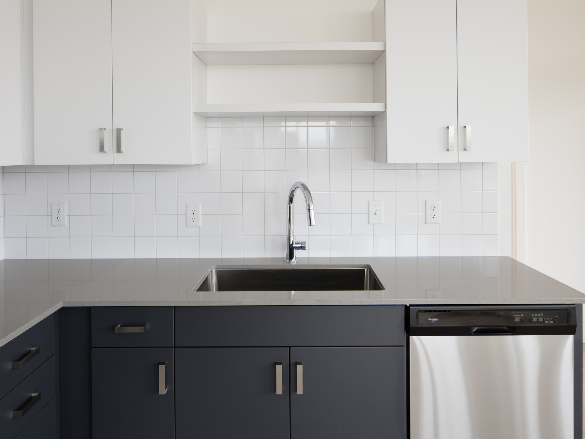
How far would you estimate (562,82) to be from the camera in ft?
10.8

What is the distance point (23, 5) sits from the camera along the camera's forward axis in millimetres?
2071

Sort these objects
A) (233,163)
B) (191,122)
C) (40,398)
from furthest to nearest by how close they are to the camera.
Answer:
1. (233,163)
2. (191,122)
3. (40,398)

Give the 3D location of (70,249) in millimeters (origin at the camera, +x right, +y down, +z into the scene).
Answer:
(-1101, 150, 2468)

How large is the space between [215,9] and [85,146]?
36.8 inches

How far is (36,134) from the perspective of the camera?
2.08 m

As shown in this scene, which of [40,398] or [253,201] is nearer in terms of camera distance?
[40,398]

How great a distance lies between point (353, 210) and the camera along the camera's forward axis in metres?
2.46

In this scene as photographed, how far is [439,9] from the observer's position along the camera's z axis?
206 cm

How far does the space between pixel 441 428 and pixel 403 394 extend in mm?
180

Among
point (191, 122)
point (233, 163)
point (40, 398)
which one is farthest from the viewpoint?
point (233, 163)

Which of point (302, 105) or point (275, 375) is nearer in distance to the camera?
point (275, 375)

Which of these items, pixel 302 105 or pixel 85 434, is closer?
pixel 85 434

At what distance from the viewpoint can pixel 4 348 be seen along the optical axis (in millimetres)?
1400

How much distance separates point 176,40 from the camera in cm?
205

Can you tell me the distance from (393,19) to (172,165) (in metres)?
1.20

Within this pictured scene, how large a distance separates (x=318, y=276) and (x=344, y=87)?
923 millimetres

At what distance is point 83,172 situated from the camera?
2.44 m

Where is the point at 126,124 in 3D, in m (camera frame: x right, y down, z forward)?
(-0.69, -0.40, 2.08)

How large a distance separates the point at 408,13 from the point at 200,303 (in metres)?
1.44

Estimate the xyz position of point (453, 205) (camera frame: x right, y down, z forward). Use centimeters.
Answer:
(79, -7, 245)

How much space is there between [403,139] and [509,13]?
2.22 feet

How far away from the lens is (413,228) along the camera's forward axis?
2462 mm
